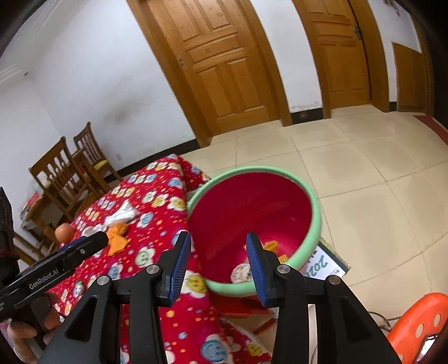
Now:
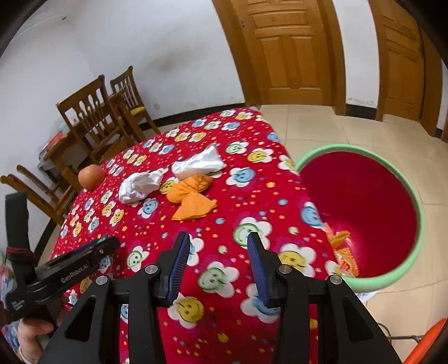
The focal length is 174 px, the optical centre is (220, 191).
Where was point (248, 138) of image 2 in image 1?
[157, 187]
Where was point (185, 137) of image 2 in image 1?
[122, 193]
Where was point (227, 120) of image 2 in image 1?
[149, 173]
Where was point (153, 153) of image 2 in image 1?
[103, 210]
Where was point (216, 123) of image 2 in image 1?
[142, 177]
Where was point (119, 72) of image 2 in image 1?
[80, 129]
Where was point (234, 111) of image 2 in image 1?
[156, 163]
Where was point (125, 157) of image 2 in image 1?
[86, 214]
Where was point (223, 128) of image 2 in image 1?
[145, 181]
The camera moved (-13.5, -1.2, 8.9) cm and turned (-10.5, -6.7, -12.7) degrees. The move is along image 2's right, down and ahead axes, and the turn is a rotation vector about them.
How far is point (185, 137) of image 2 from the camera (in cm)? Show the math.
Same point in image 1: (122, 193)
Lens distortion: too large to triangulate
Depth: about 37.0 cm
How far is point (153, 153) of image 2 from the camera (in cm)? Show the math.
Same point in image 1: (103, 210)
Lens distortion: too large to triangulate
Depth: about 37.0 cm
